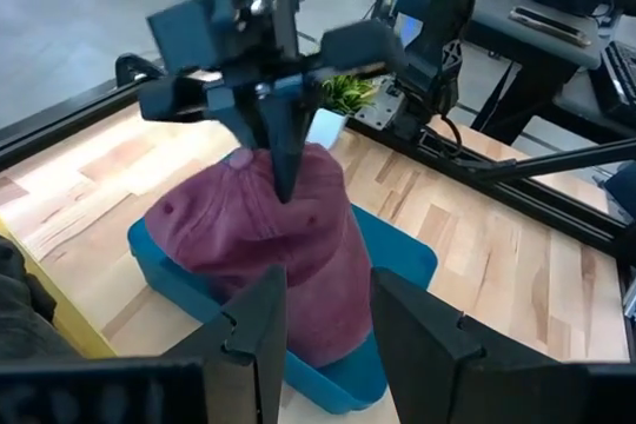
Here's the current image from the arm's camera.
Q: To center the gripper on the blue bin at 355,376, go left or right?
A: Right.
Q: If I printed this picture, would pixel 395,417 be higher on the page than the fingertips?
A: No.
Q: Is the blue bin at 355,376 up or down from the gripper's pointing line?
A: Down.
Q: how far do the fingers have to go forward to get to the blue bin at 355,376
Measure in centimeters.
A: 18.4 centimeters.
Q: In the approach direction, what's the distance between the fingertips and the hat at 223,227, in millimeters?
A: 152 millimeters.
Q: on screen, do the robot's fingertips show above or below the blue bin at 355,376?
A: Above.
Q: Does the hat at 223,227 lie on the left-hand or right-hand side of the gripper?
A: Left.
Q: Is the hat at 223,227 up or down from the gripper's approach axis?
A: Down.
